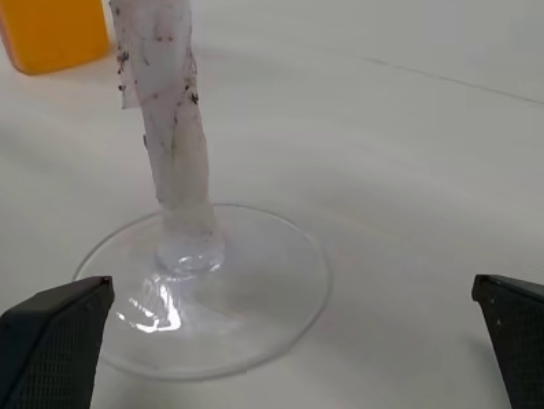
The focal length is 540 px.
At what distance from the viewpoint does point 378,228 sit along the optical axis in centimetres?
16.4

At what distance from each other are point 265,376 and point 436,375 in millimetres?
37

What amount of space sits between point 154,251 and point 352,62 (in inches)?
7.46

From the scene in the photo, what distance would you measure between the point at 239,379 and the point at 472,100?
0.595 ft

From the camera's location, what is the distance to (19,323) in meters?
0.070

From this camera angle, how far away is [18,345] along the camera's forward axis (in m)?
0.066

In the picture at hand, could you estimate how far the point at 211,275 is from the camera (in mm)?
149

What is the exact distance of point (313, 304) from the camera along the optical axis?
0.137 metres

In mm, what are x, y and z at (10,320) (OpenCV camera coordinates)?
(-36, 16, 71)

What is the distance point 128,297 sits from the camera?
0.143m

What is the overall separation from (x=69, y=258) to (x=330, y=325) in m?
0.083

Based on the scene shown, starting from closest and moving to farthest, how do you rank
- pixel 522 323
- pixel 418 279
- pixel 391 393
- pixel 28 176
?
pixel 522 323, pixel 391 393, pixel 418 279, pixel 28 176

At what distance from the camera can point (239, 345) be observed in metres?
0.127

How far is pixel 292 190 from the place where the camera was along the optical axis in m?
0.187

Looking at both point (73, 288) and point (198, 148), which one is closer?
point (73, 288)

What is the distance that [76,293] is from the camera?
3.33 inches

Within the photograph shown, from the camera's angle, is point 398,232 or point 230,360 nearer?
point 230,360

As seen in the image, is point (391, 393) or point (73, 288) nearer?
point (73, 288)

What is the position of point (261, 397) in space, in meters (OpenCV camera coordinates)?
(-0.002, 0.041, 0.113)

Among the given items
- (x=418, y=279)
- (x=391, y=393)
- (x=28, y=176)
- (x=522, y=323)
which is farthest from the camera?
(x=28, y=176)

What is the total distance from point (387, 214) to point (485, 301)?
0.227ft

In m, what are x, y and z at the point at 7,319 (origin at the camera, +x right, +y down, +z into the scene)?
(-0.036, 0.016, 0.071)
